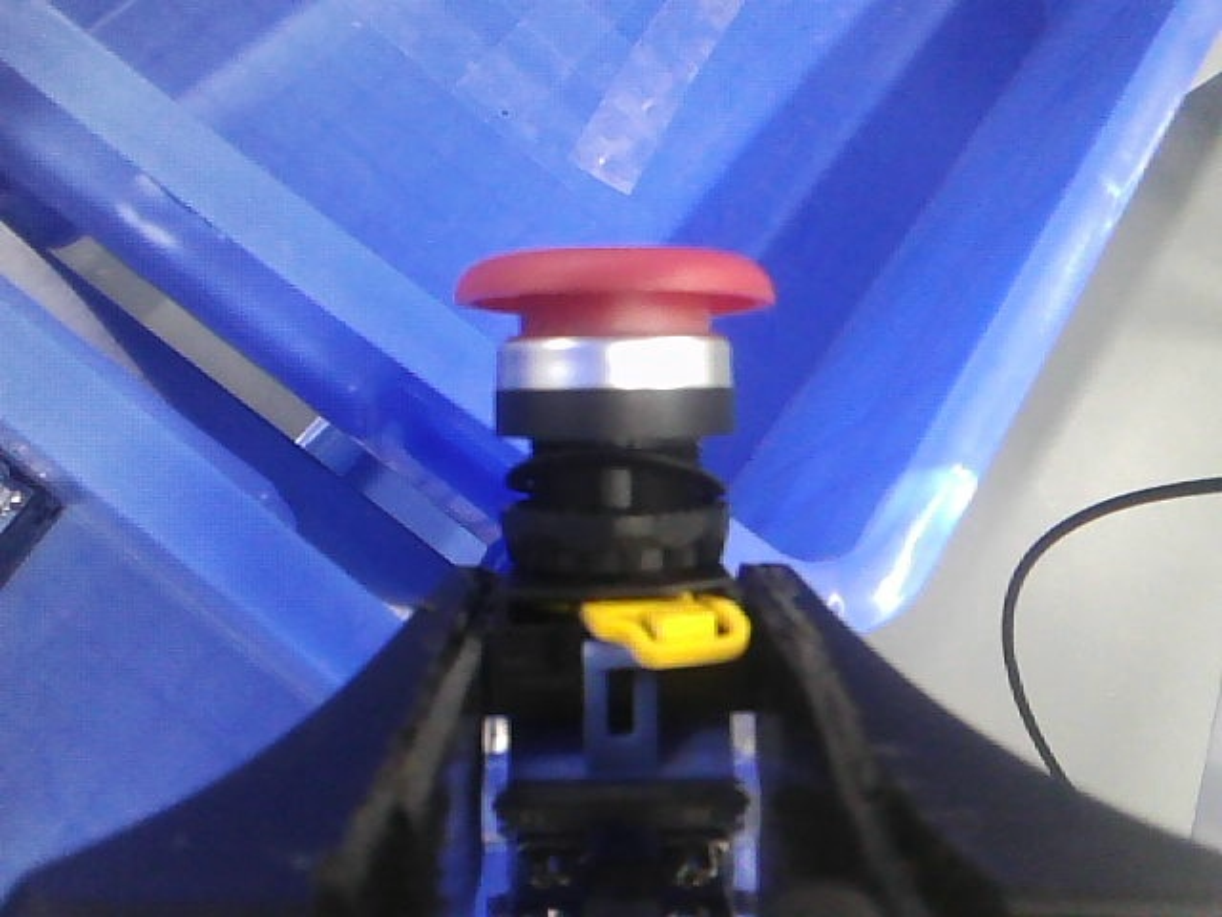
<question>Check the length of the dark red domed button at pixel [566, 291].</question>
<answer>I make the dark red domed button at pixel [566, 291] about 3.8 centimetres.</answer>
